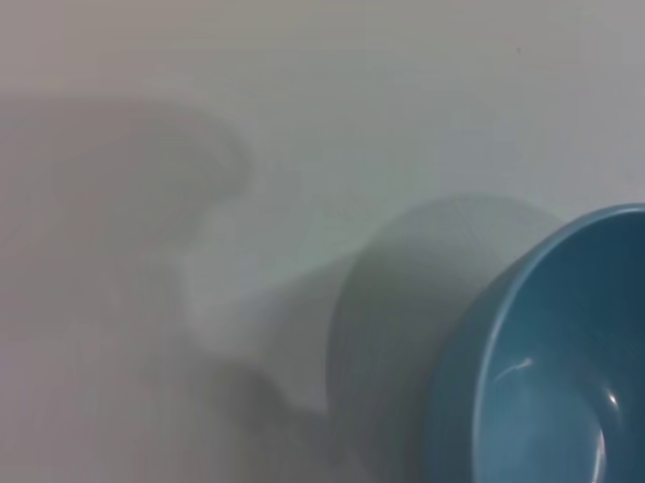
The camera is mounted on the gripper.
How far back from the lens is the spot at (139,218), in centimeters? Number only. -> 21
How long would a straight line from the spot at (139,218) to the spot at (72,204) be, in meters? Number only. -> 0.02
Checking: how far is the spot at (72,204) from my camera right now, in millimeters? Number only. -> 199
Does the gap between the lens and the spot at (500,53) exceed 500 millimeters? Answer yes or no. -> No.
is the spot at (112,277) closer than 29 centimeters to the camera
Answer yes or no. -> Yes.
